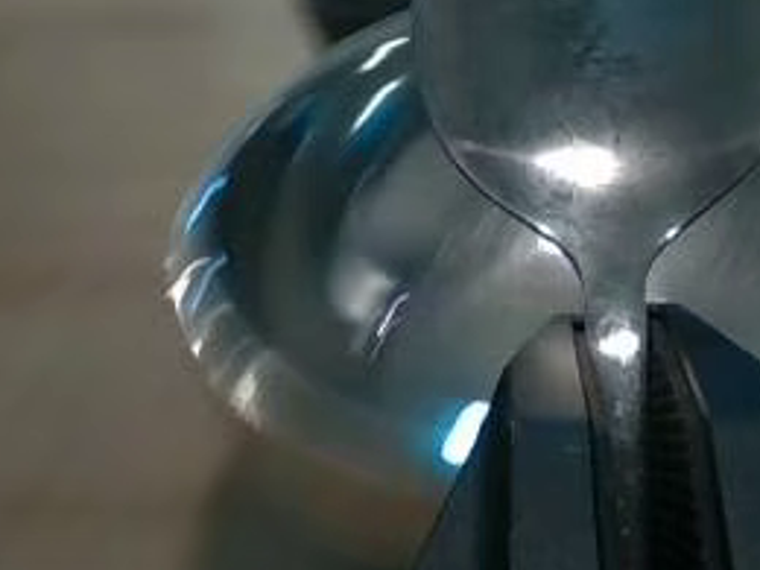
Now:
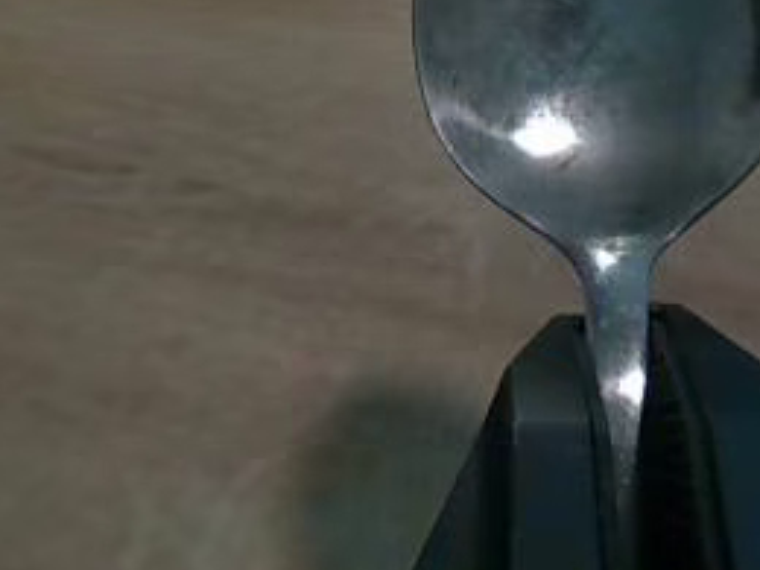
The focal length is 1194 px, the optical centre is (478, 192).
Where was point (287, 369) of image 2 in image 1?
out of view
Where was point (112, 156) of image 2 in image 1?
out of view
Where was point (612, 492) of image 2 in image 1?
on the gripper
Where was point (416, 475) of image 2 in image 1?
out of view
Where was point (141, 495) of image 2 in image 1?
out of view
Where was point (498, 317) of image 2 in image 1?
out of view
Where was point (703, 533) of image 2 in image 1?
on the gripper
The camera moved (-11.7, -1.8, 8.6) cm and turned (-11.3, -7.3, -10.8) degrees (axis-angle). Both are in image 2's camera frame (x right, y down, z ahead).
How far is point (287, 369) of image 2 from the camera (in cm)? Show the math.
In image 1: out of view, so can't triangulate
Depth by eye: about 17.1 cm
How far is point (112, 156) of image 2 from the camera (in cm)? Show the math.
In image 1: out of view, so can't triangulate
Depth by eye: about 21.4 cm
